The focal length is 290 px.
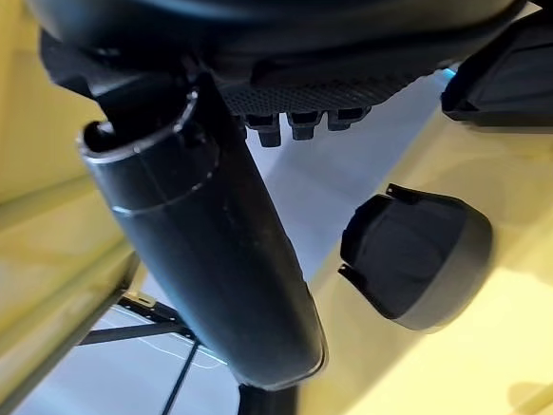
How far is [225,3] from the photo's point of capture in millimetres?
43

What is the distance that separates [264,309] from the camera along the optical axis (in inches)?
2.69

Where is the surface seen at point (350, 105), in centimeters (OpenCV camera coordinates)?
(2.0, -2.8, 7.8)

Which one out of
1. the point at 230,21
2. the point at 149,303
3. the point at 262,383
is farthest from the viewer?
the point at 149,303

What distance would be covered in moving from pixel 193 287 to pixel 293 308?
0.027 meters

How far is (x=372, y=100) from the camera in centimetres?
7.4

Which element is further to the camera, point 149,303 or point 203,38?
point 149,303

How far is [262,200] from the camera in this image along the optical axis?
2.49 inches

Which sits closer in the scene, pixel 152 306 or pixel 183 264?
pixel 183 264

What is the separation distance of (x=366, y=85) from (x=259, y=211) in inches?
1.47

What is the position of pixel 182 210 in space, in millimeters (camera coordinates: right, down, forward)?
(-17, 0, 52)

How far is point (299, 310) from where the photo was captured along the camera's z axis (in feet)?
0.247

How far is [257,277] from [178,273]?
0.017 metres

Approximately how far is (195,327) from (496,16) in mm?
88

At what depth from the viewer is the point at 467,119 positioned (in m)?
0.394

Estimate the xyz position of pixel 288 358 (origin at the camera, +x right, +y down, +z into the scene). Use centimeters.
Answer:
(0.3, 4.1, 7.8)

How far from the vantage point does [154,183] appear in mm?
49

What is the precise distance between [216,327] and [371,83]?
2.66 inches

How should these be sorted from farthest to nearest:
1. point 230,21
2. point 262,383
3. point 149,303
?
1. point 149,303
2. point 262,383
3. point 230,21

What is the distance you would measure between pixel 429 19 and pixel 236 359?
0.275 feet

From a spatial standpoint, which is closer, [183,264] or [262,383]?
[183,264]

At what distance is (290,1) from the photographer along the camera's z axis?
0.141 feet

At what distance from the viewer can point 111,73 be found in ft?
0.160
